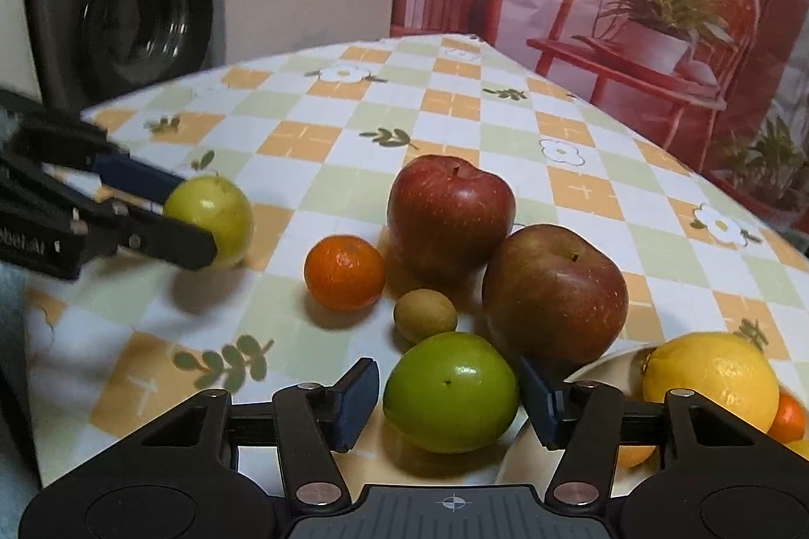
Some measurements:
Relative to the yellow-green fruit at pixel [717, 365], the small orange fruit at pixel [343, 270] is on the left in the image.
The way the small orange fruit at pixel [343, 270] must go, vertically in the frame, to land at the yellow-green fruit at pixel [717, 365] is down.
